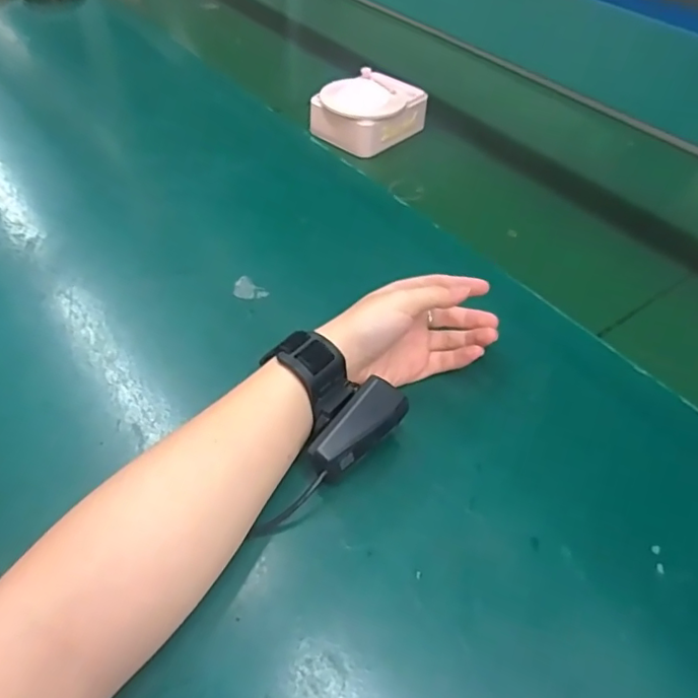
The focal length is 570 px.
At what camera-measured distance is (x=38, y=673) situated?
225 mm

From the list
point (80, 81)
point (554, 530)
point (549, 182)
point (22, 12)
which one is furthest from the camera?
point (80, 81)

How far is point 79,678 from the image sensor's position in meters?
0.239

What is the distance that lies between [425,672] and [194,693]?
11.8cm

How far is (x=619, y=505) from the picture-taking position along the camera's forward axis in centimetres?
36.7

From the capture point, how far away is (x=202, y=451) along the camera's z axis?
0.308m

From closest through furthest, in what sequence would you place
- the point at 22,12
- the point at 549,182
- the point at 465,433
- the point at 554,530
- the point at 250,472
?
the point at 250,472 < the point at 554,530 < the point at 465,433 < the point at 549,182 < the point at 22,12

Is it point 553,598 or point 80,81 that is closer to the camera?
point 553,598

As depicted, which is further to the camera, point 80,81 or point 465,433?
point 80,81

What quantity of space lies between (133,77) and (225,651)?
119.1 cm

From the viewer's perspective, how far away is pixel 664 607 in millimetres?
324

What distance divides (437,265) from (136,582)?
14.69 inches

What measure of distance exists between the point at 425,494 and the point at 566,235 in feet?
1.153

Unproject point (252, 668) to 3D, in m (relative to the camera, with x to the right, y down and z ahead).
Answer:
(-0.050, 0.165, 0.294)

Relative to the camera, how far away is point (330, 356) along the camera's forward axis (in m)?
0.364

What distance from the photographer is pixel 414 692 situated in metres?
0.291

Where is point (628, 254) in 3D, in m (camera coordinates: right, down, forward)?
(0.281, -0.095, 0.572)

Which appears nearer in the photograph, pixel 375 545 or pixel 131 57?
pixel 375 545

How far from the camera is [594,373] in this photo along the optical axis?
1.439 ft

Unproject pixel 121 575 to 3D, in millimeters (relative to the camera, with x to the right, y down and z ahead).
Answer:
(-105, 104, 261)

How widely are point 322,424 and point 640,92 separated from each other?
1.421 meters

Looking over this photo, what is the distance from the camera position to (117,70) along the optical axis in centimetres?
114.4

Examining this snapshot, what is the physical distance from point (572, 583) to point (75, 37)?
1192 mm
